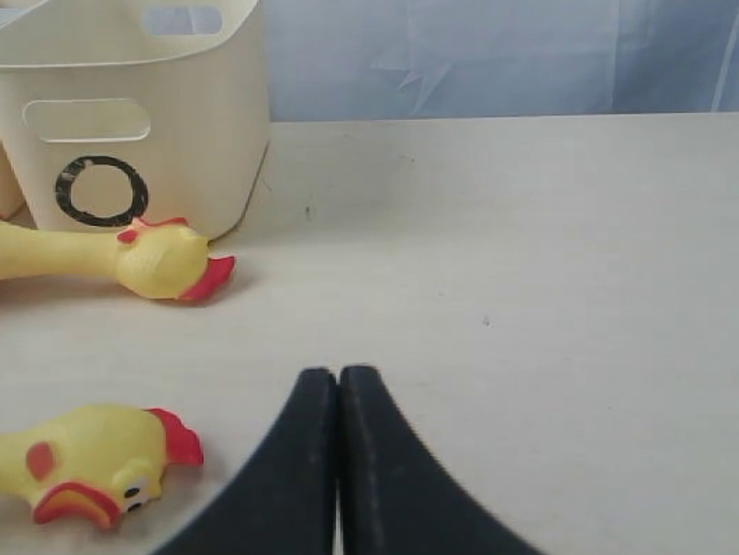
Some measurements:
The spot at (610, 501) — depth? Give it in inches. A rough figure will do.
The spot at (610, 501) sits about 13 in away.
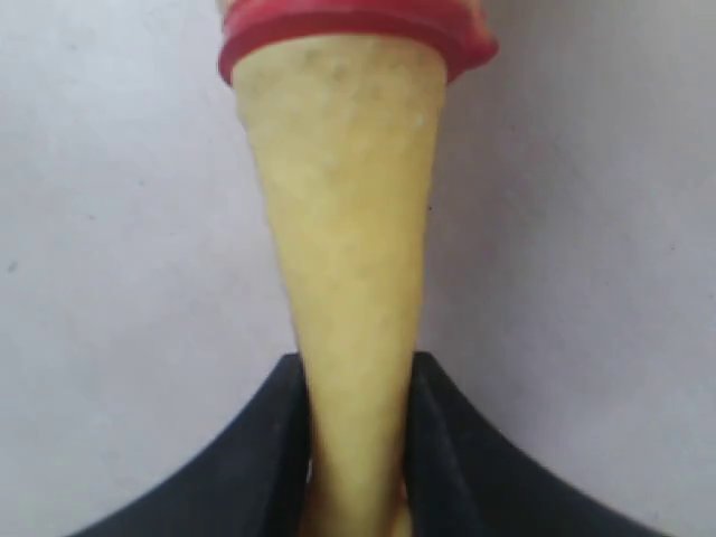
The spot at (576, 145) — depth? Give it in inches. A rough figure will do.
The spot at (576, 145) sits about 7 in away.
